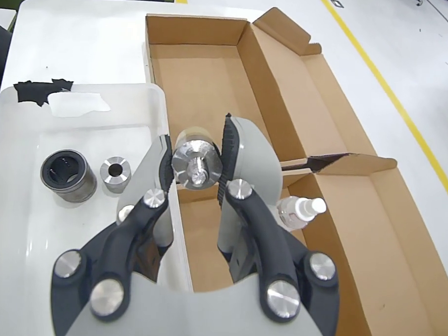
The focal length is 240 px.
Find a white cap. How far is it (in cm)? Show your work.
Position in the image: (306, 208)
Endpoints: (294, 209), (325, 210)
Span in pixels = sqrt((325 - 294)**2 + (210 - 209)**2) = 31 px
Physical span ~ 3.4 cm
Depth = focal length * physical span / span in pixels = 240 * 3.4 / 31 = 26.3 cm
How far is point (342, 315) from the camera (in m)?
0.299
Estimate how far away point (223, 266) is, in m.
0.324
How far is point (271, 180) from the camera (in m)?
0.100
